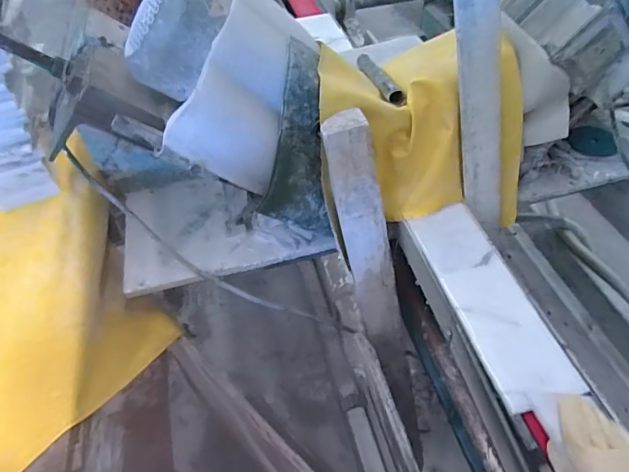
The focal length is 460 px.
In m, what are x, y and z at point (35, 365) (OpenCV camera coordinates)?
(-0.373, 0.173, 0.609)

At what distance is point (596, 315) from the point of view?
1.335m

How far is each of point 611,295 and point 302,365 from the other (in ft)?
2.995

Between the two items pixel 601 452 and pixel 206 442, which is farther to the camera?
pixel 206 442

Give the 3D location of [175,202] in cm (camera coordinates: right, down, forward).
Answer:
(-27.2, -6.5, 88.9)

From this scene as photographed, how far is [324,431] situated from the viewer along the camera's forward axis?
1230 millimetres

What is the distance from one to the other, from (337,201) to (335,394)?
734 millimetres

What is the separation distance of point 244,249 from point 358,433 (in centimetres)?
57.4

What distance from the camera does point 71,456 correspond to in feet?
1.745

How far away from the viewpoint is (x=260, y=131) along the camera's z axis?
0.599 meters

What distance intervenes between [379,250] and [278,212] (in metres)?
0.184

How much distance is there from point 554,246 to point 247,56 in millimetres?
1206

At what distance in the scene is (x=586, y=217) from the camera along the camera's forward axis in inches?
70.73

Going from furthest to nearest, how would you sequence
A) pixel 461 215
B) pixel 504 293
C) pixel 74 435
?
pixel 461 215, pixel 504 293, pixel 74 435

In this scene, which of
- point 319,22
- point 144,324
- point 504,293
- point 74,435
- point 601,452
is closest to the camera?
point 601,452

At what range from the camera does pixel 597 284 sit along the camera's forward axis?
1.305 meters

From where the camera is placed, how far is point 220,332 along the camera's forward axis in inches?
59.27

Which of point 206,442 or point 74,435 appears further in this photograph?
point 206,442

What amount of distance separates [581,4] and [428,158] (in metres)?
0.296

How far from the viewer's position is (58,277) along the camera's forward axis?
2.291ft

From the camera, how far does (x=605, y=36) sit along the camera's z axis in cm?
61.5

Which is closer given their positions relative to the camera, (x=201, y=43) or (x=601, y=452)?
(x=601, y=452)

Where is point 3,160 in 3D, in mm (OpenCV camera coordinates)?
(-501, -122, 733)
